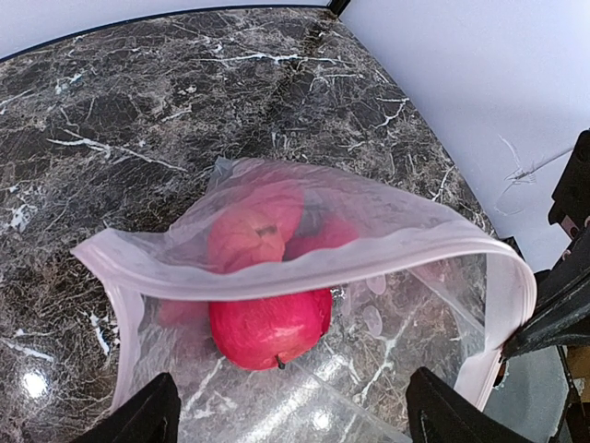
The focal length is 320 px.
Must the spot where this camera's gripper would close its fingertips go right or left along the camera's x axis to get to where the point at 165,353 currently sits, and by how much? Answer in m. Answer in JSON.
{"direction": "left", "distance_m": 0.115}

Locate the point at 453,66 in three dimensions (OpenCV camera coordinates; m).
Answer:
(0.363, -0.340, 0.568)

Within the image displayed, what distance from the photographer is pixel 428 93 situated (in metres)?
0.642

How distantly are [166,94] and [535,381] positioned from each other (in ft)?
2.959

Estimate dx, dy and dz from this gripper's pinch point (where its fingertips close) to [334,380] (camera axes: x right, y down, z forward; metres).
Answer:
(0.050, 0.122, 0.229)

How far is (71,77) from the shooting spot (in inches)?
12.09

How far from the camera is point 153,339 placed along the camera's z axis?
26.2cm

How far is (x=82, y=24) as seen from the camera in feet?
1.101

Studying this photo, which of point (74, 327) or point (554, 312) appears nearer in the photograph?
point (554, 312)

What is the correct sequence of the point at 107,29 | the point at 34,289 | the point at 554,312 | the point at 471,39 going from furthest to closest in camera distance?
the point at 471,39 > the point at 107,29 > the point at 34,289 > the point at 554,312

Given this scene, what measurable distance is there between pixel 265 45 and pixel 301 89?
0.348 ft

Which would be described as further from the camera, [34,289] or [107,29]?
[107,29]

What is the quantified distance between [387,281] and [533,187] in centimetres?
44.6

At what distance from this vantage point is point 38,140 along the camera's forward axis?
10.52 inches

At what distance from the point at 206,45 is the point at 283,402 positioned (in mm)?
487

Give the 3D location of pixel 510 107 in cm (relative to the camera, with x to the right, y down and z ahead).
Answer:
(46.1, -23.8, 51.1)

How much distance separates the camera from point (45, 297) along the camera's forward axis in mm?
227

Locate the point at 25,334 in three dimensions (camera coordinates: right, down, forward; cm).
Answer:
(-23.8, 10.1, 20.6)

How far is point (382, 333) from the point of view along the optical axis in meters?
0.370

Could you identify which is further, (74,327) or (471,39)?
(471,39)

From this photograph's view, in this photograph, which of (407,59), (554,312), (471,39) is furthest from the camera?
(407,59)

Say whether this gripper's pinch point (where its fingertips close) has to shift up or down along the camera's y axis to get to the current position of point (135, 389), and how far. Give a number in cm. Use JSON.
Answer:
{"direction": "down", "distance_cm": 9.7}

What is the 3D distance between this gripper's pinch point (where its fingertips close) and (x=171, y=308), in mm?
220

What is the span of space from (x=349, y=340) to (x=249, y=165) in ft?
0.763

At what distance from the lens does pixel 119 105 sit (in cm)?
32.6

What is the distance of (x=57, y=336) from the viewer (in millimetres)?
221

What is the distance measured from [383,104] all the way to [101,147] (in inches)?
19.15
